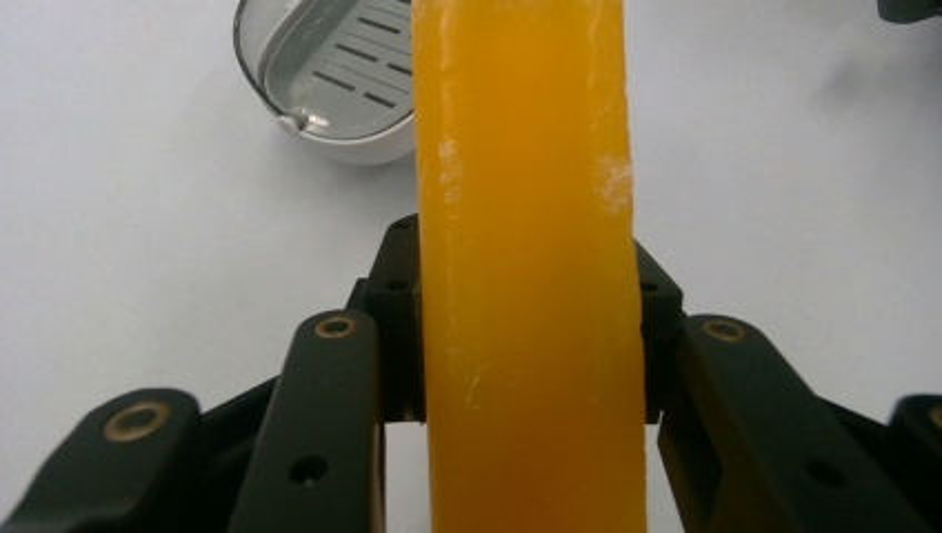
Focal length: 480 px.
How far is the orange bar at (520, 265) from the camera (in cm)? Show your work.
True span ~ 3.4 cm
Endpoints: (423, 269), (634, 261)
Apparent span = sqrt((634 - 423)**2 + (269 - 261)**2) = 211 px
Distance from the camera = focal length * true span / apparent span = 480 * 3.4 / 211 = 7.7 cm
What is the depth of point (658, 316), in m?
0.08
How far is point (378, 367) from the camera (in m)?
0.07
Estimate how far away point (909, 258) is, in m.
0.22
